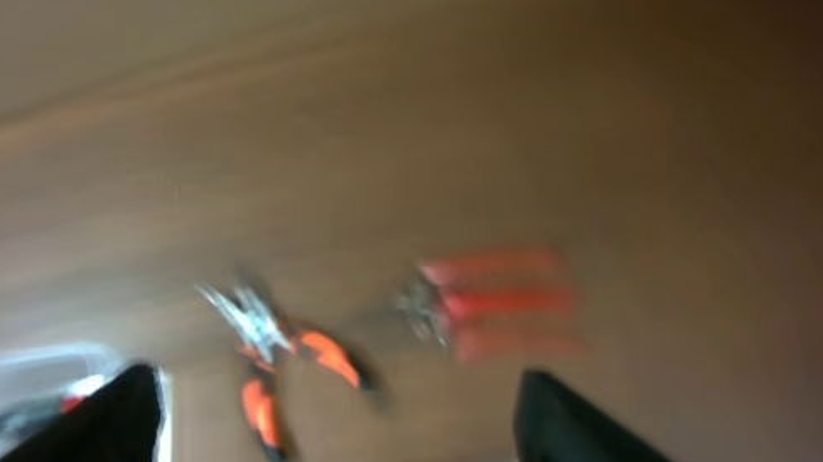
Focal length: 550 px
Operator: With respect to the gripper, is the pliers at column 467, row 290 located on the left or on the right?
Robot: right
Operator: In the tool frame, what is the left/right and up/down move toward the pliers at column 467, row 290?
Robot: 3.9 inches to the right / 7.0 inches down
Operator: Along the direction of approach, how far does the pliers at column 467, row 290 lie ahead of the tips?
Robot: approximately 11.2 inches
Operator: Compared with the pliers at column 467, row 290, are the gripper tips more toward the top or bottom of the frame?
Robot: bottom
